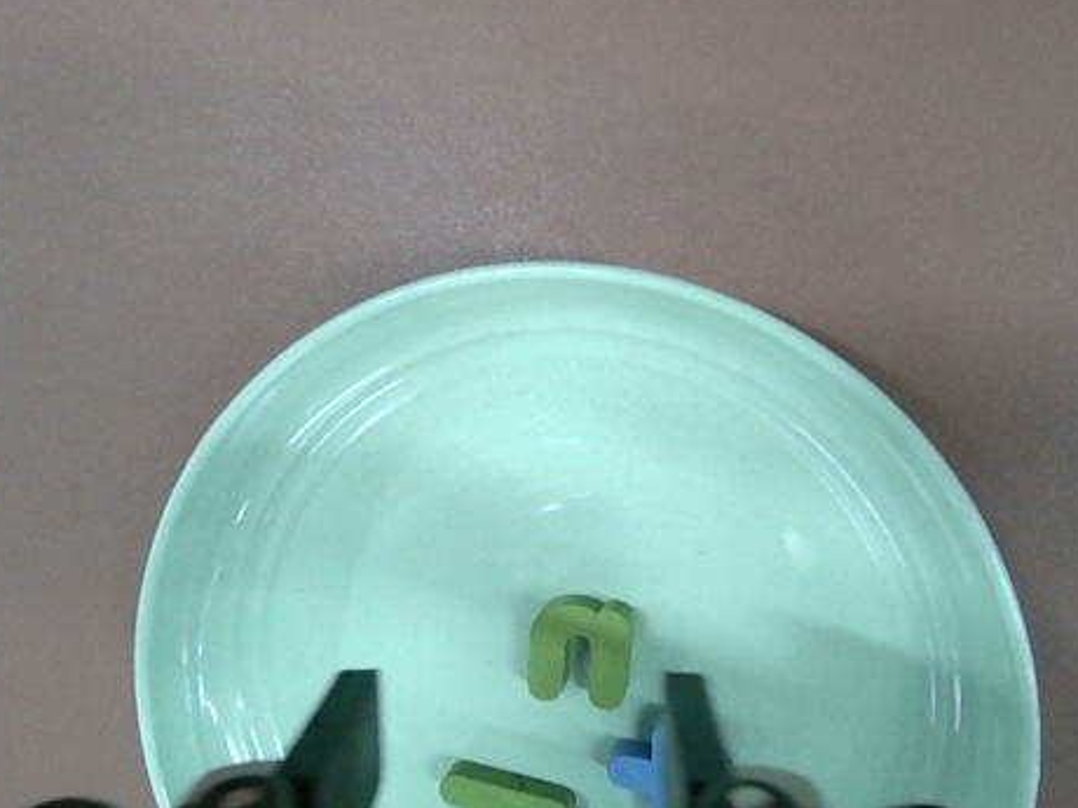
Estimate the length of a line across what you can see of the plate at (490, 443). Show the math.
Physical size ~ 19.1 cm
Edges: (139, 697), (976, 508)
Apparent size = sqrt((976 - 139)**2 + (697 - 508)**2) = 858 px
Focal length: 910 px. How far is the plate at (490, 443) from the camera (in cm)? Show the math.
Distance = focal length * physical size / apparent size = 910 * 19.1 / 858 = 20.3 cm
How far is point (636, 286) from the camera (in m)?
0.18
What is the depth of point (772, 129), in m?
0.20
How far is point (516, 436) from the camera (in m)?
0.21
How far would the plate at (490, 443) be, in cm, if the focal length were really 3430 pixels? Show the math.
Distance = focal length * physical size / apparent size = 3430 * 19.1 / 858 = 76.4 cm
